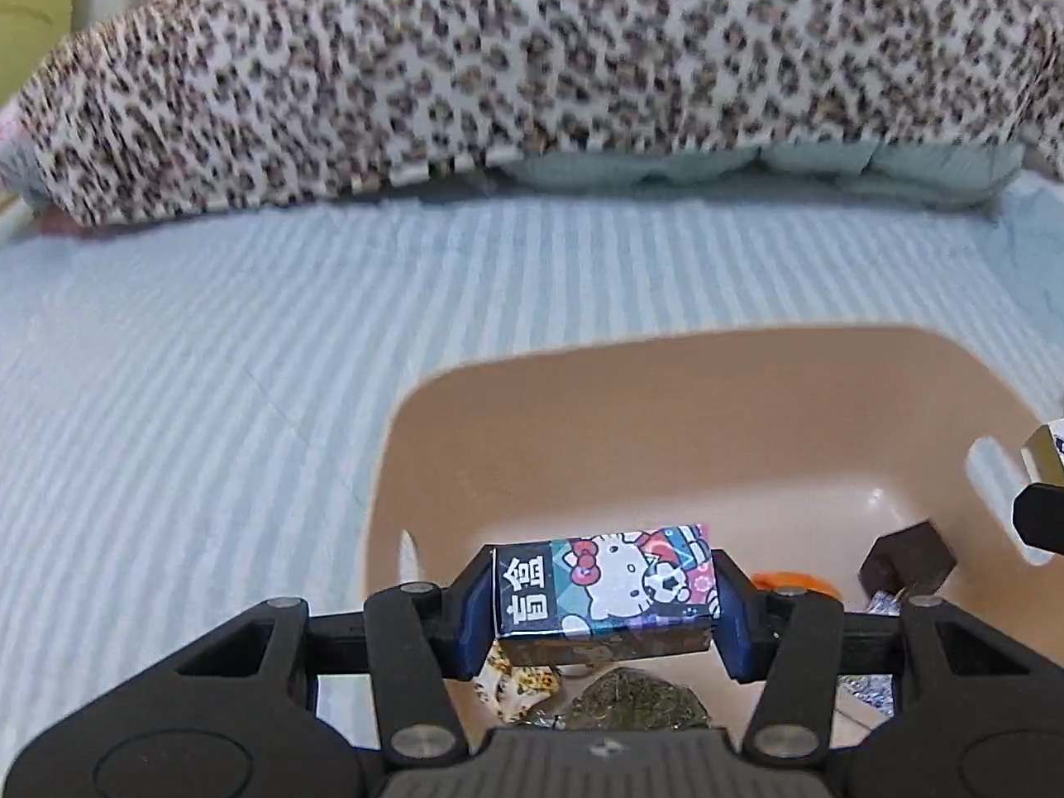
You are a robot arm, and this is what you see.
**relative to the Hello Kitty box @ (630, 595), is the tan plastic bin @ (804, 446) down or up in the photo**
up

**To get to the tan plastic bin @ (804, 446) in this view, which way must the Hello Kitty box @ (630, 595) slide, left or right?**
right

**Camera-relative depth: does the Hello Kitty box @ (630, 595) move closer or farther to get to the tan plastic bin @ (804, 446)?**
farther

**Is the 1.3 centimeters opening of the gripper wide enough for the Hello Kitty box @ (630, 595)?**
no

